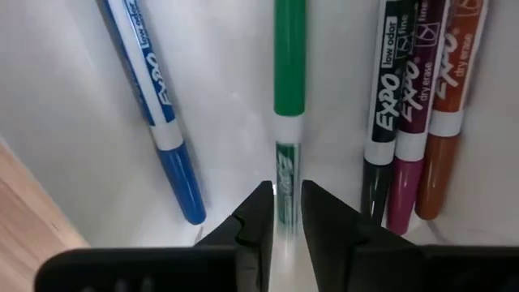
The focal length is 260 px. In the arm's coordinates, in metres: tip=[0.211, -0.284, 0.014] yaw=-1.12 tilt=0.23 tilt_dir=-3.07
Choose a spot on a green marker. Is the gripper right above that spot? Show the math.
Green marker: at (289, 73)
Where the gripper would land: (288, 190)
Offset right in the picture ≈ -0.001 m
Offset up in the picture ≈ 0.048 m
Picture right, in the arm's axes = (cos(yaw), sin(yaw)) = (cos(-1.12), sin(-1.12)) = (0.436, -0.900)
Picture up, in the arm's axes = (-sin(yaw), cos(yaw)) = (0.900, 0.436)
Move = offset right × picture right + offset up × picture up = -0.001 × (0.436, -0.900) + 0.048 × (0.900, 0.436) = (0.043, 0.022) m
Target = tip + move = (0.211, -0.284) + (0.043, 0.022) = (0.254, -0.262) m
Distance to move = √(0.043² + 0.022²) = 0.048 m
Lined up (within 0.02 m)? 0.048 ≥ 0.02, so no
